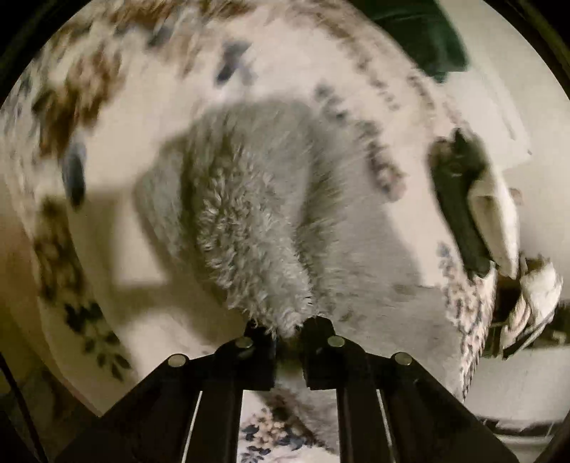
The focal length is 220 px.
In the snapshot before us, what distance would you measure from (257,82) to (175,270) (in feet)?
0.735

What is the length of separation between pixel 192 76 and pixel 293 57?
165mm

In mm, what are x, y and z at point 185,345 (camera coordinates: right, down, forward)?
(-90, 93, 163)

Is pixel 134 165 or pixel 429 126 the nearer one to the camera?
pixel 134 165

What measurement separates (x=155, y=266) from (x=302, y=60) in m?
0.341

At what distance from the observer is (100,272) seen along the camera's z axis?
13.3 cm

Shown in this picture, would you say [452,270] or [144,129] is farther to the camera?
[452,270]

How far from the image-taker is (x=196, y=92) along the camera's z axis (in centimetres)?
17.1

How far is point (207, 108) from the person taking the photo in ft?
0.577

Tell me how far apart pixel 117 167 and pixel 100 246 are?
6.8cm

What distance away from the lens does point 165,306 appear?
0.158 metres

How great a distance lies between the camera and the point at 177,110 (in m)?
0.162

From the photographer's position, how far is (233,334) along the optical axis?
17.8 centimetres

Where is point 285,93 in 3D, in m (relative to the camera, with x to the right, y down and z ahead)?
(0.000, -0.179, 0.220)

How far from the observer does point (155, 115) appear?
152 mm

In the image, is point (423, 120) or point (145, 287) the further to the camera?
point (423, 120)

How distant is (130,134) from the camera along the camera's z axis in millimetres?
139
